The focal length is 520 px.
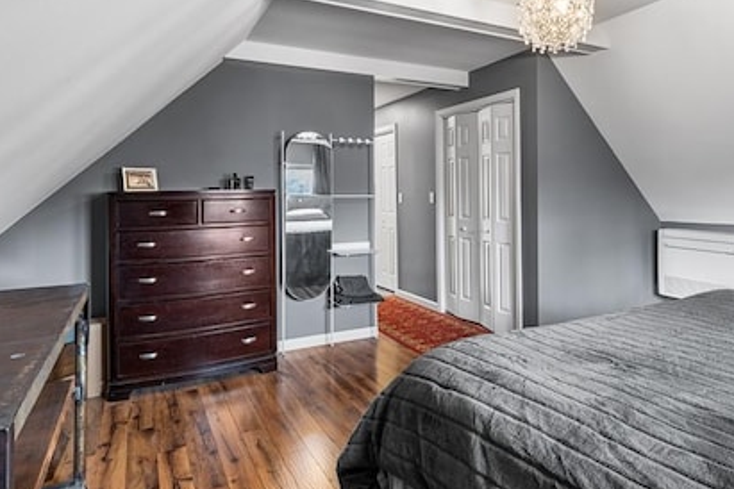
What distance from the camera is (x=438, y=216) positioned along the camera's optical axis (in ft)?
17.5

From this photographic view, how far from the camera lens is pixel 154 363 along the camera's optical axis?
3.51 meters

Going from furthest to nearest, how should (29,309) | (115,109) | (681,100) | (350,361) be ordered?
1. (350,361)
2. (681,100)
3. (115,109)
4. (29,309)

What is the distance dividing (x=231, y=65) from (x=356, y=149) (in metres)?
1.18

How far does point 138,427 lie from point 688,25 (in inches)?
156

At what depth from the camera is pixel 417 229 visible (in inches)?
233

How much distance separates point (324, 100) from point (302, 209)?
36.3 inches

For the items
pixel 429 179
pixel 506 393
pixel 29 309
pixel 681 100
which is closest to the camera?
pixel 506 393

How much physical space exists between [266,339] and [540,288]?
2.10m

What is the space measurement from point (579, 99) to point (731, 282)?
1900 mm

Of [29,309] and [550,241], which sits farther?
[550,241]

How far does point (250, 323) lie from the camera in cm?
374

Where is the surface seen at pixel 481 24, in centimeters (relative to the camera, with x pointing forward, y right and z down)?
(310, 73, -141)

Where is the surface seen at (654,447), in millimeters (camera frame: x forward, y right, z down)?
(1042, 600, 421)

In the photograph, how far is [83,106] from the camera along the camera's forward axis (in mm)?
2060

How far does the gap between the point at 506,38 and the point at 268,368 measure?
2880 millimetres

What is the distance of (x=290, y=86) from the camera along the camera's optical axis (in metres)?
4.19

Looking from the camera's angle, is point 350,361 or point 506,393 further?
point 350,361

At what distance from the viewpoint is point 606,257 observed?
4.28m

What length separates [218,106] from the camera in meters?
4.00

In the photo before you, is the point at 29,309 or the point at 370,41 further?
the point at 370,41

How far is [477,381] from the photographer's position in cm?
147

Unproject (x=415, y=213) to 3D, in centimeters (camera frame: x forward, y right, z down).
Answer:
(593, 58, -37)
